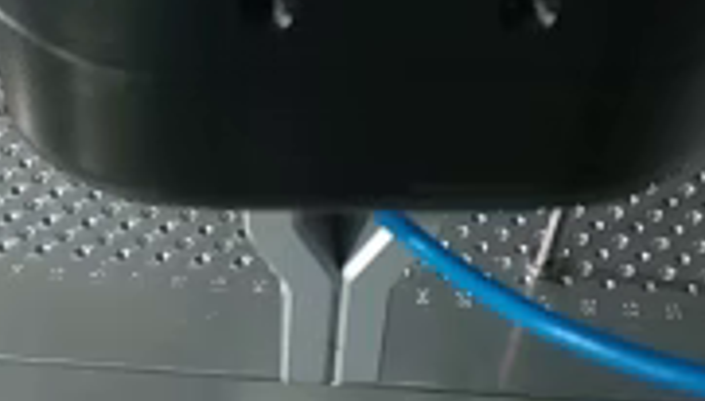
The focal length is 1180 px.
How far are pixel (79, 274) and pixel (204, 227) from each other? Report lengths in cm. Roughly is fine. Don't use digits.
seven centimetres
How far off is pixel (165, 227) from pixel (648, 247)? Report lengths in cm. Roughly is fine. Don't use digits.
twenty-four centimetres
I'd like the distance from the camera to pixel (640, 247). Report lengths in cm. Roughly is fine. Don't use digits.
sixty-one centimetres
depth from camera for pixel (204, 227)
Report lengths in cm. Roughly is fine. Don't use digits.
sixty centimetres
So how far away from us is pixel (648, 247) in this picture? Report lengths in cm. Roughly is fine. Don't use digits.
sixty-one centimetres
